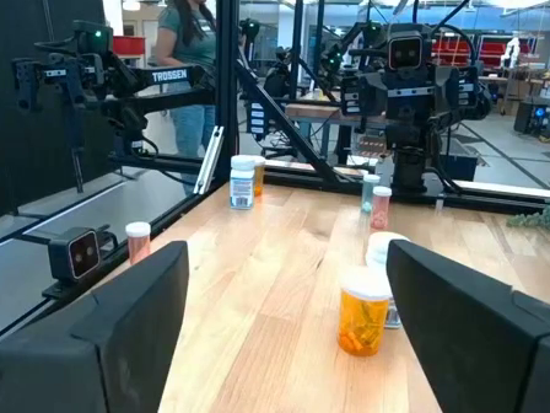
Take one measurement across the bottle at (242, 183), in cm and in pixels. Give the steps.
Real size ≈ 8.8 cm
Endpoints: (242, 155), (242, 208)
Size in the image = 208 - 155 = 53 px
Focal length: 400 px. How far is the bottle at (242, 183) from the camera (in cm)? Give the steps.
Depth = focal length * real size / size in the image = 400 * 8.8 / 53 = 66.4 cm
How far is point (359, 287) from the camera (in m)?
0.335
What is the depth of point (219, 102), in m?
0.788
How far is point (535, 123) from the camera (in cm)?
486.5
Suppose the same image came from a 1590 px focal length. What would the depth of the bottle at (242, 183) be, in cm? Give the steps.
Depth = focal length * real size / size in the image = 1590 * 8.8 / 53 = 264.0 cm
